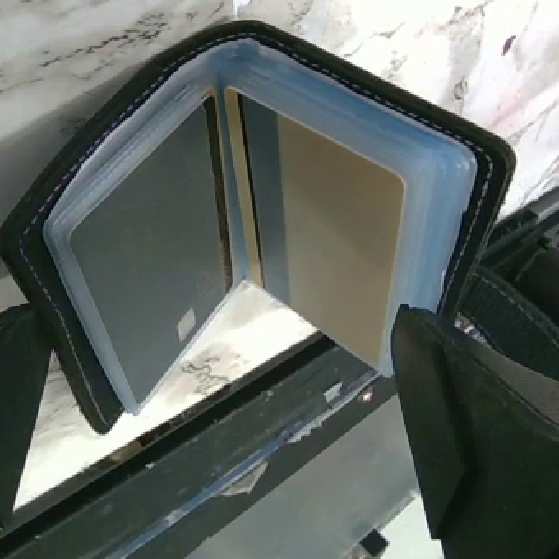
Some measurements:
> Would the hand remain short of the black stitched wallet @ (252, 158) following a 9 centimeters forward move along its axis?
no
